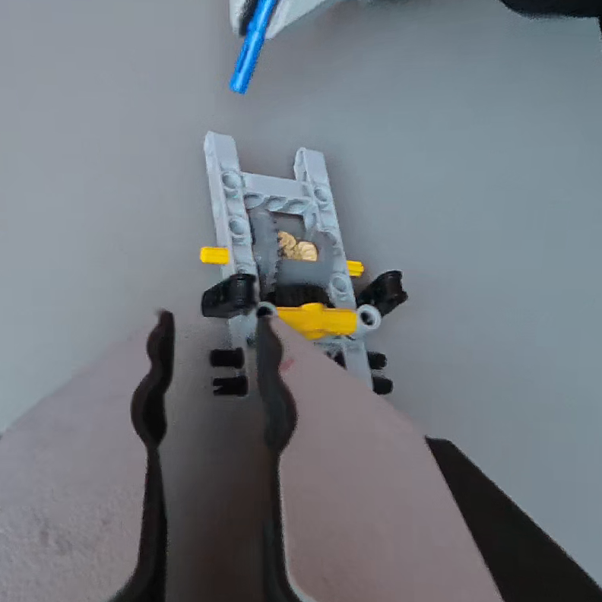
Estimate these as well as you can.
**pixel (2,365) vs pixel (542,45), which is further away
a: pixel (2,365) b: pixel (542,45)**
b

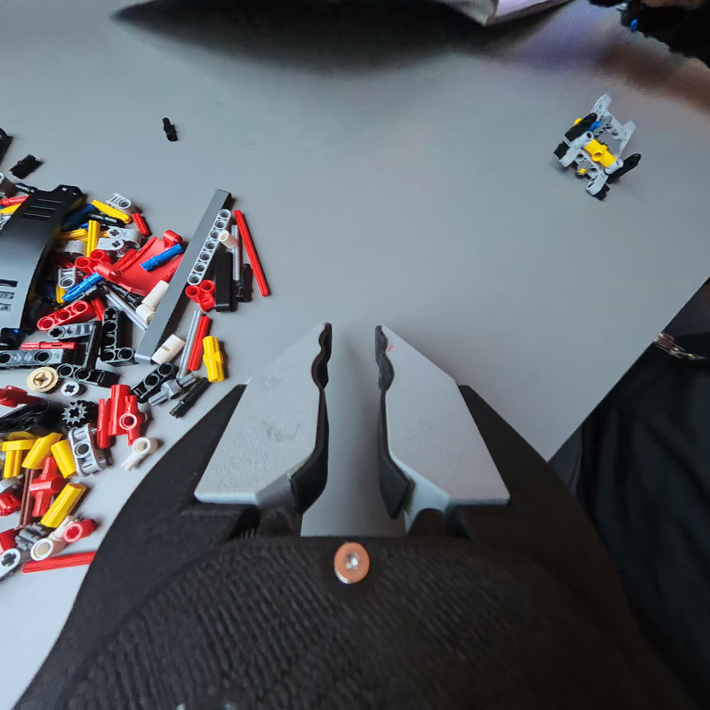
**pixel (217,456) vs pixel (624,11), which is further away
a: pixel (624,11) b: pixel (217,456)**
a

